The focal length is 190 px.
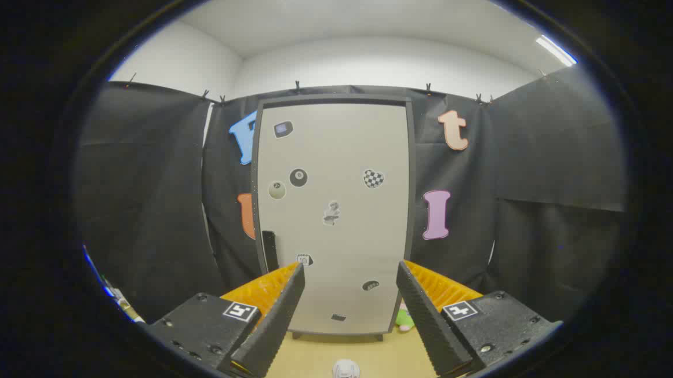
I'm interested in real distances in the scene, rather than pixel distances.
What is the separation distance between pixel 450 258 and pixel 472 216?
35.1cm

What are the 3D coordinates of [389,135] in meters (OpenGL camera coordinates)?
(0.118, 0.139, -0.402)

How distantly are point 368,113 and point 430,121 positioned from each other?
0.84m

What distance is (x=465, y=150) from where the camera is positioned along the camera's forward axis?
0.99m

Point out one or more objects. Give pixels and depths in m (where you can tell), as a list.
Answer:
- tan floor (313, 362)
- white shoe (345, 377)
- shoe cabinet (333, 212): 0.410 m
- dark vertical handle (269, 250): 0.405 m

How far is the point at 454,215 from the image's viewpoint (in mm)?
1012

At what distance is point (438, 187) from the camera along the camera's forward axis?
102.3cm

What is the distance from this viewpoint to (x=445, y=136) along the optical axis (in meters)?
1.00

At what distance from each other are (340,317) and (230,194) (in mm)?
1003

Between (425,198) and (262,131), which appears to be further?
(425,198)

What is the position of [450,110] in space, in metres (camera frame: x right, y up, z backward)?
(0.736, 0.606, -0.990)

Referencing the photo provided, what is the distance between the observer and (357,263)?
407 millimetres

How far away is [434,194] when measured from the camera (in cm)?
101.6

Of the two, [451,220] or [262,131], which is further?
[451,220]

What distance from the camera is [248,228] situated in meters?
1.01

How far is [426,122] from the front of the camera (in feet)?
3.32

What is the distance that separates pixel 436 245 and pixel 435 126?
862 millimetres
